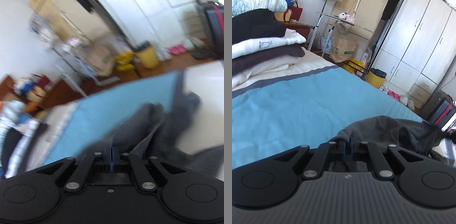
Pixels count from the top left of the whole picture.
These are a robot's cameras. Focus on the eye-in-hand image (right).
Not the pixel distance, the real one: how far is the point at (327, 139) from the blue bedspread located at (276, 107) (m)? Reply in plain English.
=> Straight line: 0.153 meters.
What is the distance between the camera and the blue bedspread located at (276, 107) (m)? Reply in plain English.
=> The depth is 0.291 meters.
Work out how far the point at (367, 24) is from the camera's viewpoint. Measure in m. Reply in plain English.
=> About 1.513 meters.
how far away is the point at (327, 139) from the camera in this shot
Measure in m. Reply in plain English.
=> Roughly 0.267 meters from the viewpoint.
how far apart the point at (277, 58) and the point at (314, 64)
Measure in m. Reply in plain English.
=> 0.211 meters or so.
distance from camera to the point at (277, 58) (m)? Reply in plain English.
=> That's 0.376 meters.
